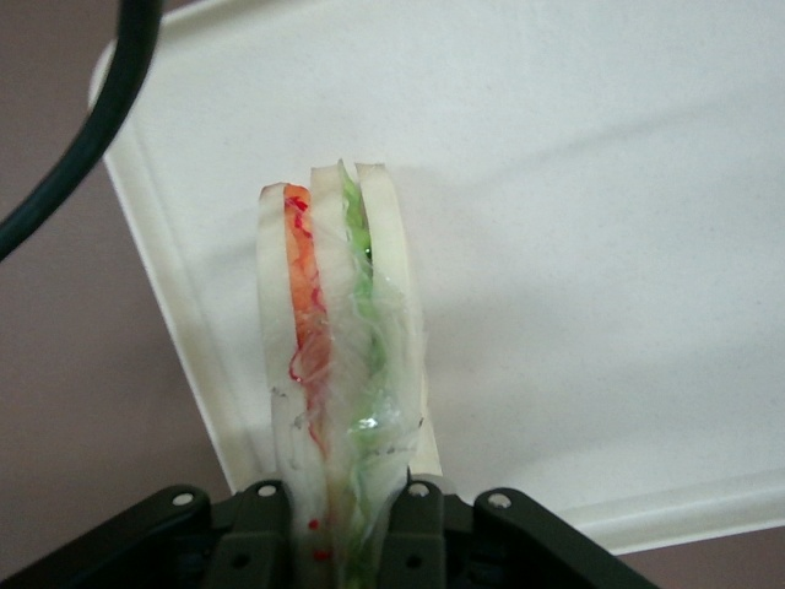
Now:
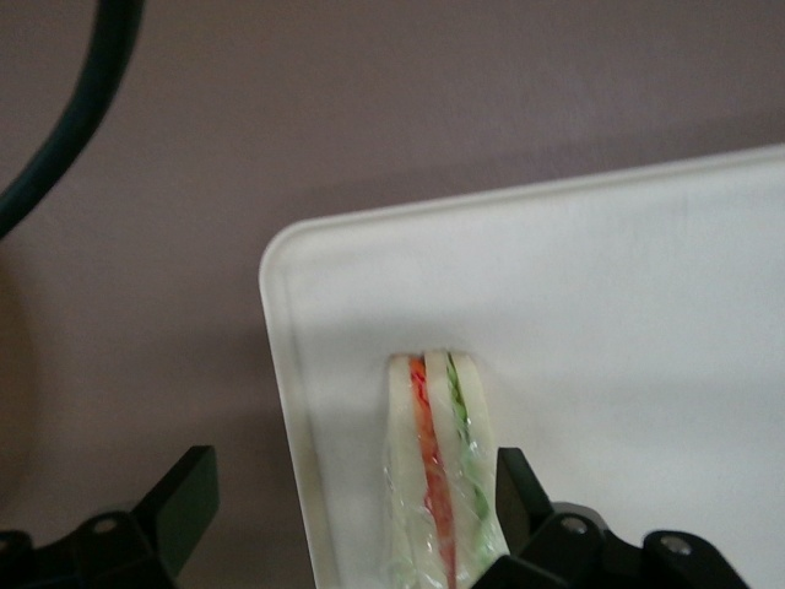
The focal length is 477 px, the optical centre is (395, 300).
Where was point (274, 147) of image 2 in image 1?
out of view
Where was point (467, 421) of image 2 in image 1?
[376, 232]
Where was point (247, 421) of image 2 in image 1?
[126, 340]
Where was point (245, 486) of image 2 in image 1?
[143, 426]
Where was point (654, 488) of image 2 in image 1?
[669, 337]
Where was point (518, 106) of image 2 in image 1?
out of view
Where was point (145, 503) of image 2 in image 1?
on the gripper
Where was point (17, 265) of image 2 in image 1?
out of view
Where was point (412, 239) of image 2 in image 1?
[292, 40]
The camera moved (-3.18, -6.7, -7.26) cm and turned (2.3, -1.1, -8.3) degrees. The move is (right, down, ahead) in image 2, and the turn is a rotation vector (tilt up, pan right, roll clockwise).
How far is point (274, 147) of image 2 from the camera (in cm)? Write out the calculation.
In image 1: out of view, so can't triangulate
Depth by eye: about 27.3 cm
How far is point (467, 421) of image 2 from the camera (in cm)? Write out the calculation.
In image 1: (376, 232)
Lens distortion: small
Corrected for the turn = (376, 232) rotated by (-2.3, 1.1, 8.3) degrees = (394, 250)
Disparity in y = 250 - 421 = -171 px
Pixels from centre = 250 - 300 = -50 px
Depth = (focal length * move down - pixels from centre * move ahead) / disparity = (477 * (-6.7) - (-50) * (-7.26)) / (-171) = (-3195.9 - 363) / (-171) = -3558.9 / (-171) = 20.8 cm
